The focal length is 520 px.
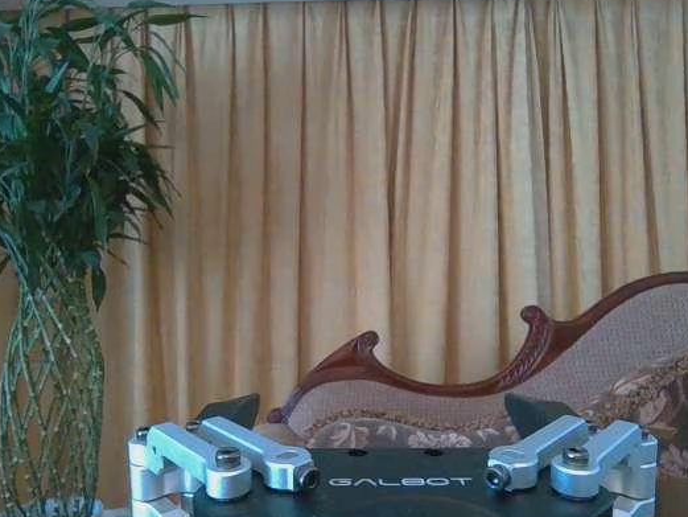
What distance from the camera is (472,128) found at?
7.652 ft

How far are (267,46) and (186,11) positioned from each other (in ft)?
1.302

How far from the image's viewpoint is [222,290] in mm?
2342

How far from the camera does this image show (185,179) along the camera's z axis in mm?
2380

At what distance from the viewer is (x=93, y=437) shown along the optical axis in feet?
5.570

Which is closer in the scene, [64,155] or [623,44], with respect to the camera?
[64,155]

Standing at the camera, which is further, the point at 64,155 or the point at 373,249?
the point at 373,249

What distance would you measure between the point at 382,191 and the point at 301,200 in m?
0.363

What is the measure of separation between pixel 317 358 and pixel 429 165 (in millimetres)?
994

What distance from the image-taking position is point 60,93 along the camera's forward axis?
1605 mm

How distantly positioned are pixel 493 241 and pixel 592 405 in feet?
3.028

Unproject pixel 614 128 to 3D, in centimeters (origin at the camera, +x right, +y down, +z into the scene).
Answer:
(121.8, -58.2, 232.7)

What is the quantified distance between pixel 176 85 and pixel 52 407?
1.471 meters

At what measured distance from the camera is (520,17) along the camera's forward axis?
7.677 ft

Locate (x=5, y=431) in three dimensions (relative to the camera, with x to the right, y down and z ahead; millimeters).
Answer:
(-1003, 514, 1536)

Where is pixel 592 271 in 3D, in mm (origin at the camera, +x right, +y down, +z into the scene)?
(1097, 59, 2265)

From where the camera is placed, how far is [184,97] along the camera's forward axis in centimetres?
239.2

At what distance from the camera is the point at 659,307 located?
168.0 cm

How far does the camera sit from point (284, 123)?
2383mm

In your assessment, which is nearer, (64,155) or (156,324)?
(64,155)

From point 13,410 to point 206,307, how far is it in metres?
0.877
